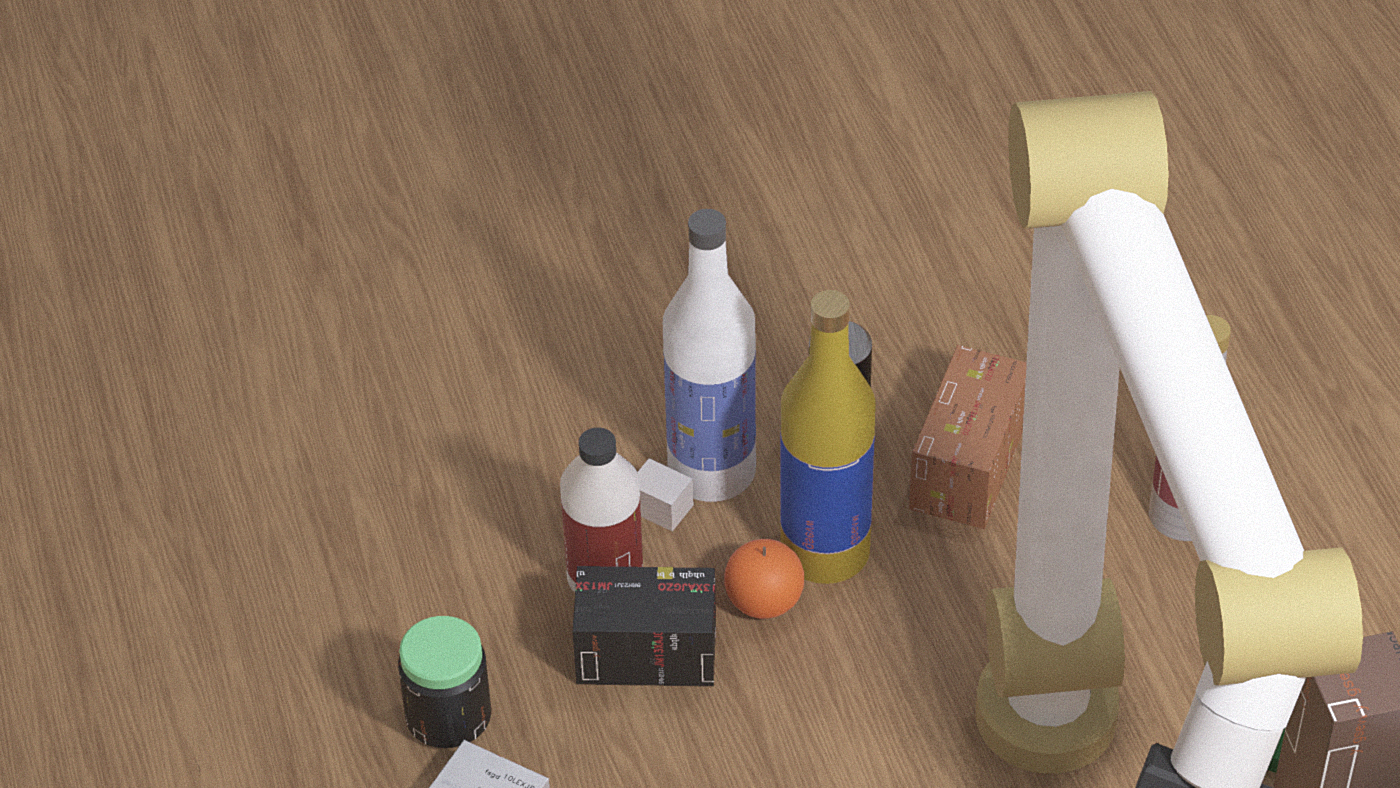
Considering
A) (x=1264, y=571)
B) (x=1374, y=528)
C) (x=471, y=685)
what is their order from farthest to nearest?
(x=1374, y=528), (x=471, y=685), (x=1264, y=571)

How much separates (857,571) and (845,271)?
1.153 ft

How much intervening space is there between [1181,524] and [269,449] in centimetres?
78.8

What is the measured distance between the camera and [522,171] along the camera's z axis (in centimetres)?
306.1

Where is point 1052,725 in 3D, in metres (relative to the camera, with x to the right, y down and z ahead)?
(0.279, 0.263, 2.583)

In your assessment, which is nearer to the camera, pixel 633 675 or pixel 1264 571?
pixel 1264 571

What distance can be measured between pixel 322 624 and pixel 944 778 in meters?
0.533

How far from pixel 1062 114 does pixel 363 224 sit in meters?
0.989

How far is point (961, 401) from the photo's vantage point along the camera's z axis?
108.60 inches

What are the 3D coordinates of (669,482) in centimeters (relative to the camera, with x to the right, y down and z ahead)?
(-2.6, 7.5, 275.8)

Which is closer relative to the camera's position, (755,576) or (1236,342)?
(755,576)

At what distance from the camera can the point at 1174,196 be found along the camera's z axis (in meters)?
3.026

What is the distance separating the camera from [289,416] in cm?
286.1

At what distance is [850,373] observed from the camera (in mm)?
2575

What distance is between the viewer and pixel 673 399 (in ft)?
8.904

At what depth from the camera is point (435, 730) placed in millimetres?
2597

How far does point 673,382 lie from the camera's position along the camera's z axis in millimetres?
2697

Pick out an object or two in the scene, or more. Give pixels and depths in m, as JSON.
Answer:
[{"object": "jar", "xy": [444, 682], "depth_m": 2.553}]
